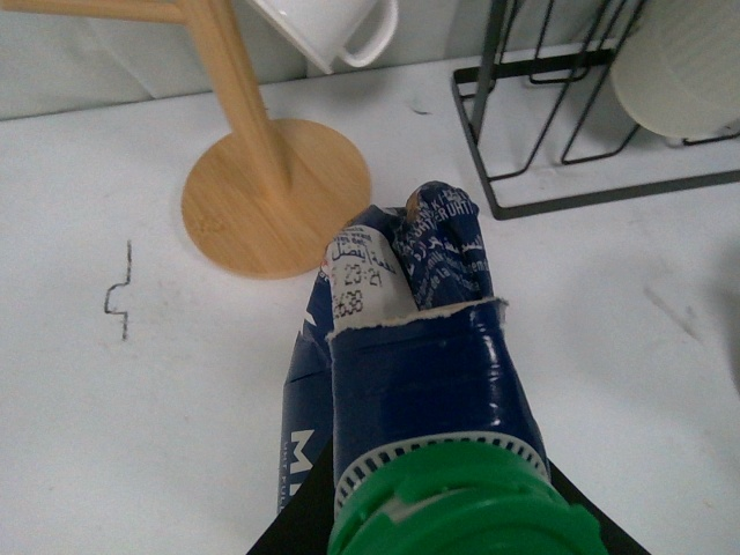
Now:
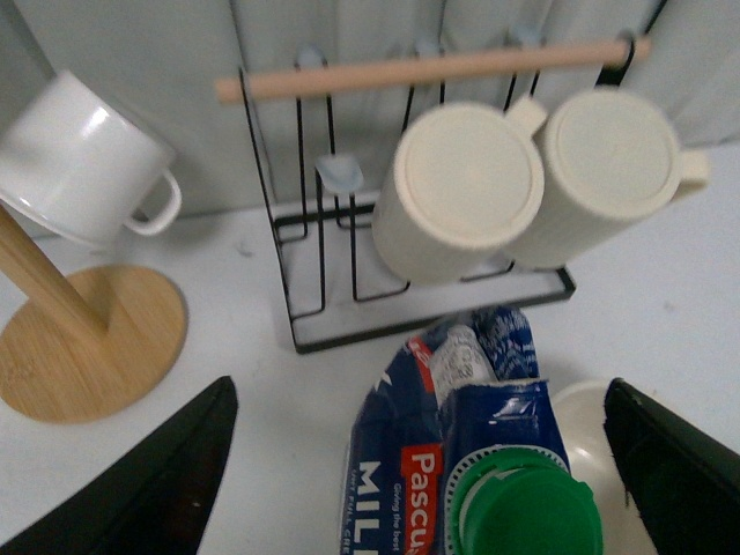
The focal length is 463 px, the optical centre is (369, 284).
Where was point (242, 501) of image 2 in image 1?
hidden
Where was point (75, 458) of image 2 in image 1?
[277, 312]
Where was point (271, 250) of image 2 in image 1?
[450, 109]
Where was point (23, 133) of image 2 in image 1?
out of view
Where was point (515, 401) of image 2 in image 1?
moved
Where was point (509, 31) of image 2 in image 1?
out of view
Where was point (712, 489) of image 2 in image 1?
on the gripper
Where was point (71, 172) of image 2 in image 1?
out of view
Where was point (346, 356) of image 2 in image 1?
[549, 224]
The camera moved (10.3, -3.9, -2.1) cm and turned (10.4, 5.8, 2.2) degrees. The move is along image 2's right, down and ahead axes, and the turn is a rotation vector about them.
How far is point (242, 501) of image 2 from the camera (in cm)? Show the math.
Match in image 1: hidden, so can't triangulate
Depth by eye ≈ 27.5 cm
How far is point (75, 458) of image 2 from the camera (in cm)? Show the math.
Match in image 1: (277, 312)
Lens distortion: small
Without the rotation = (277, 312) rotated by (-10.4, -5.8, -2.2) degrees = (226, 405)
Parallax in x = 226 - 75 = 151 px
Pixels from centre = 226 - 369 = -143 px
Depth = (focal length * move right - pixels from centre * move ahead) / parallax = (463 * 10.3 - (-143) * (-2.1)) / 151 = (4768.9 - 300.3) / 151 = 4468.6 / 151 = 29.6 cm
